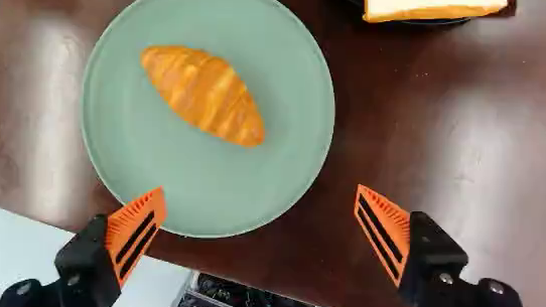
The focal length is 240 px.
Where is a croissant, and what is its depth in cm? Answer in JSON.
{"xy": [195, 83], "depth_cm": 21.1}
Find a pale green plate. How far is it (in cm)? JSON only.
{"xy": [225, 189], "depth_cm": 25.3}
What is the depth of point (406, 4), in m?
0.21
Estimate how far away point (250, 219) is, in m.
0.25
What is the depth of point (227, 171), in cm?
25.3
